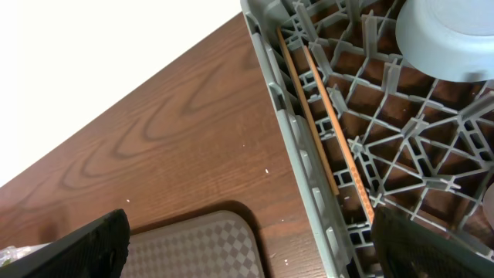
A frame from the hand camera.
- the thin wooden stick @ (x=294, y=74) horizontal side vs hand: Right
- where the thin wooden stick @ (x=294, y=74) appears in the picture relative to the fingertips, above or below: Above
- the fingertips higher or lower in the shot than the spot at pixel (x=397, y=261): Higher
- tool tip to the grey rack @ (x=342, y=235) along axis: 12.3 centimetres
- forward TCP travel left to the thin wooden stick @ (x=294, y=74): 26.7 centimetres
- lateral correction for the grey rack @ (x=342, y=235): 10.1 centimetres right
